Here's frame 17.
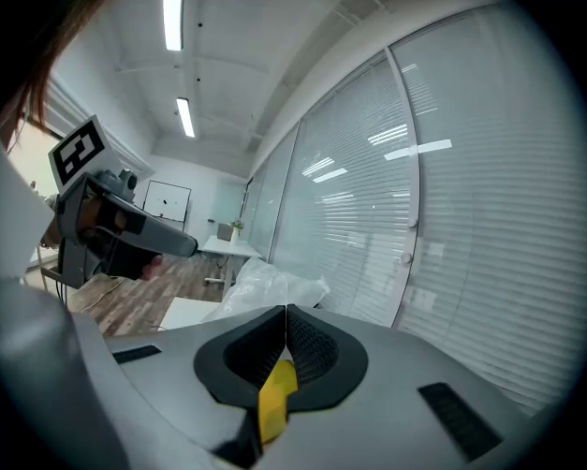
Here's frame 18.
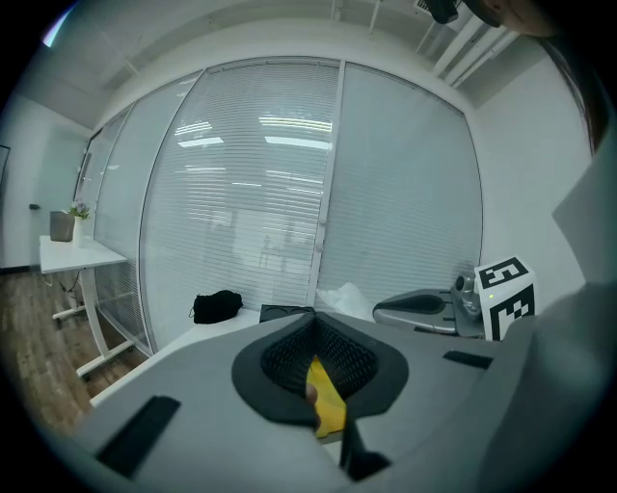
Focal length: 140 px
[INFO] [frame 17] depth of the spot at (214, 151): 3.36 metres
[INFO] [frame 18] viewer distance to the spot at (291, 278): 0.60 metres
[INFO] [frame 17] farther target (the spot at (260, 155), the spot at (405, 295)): The spot at (260, 155)
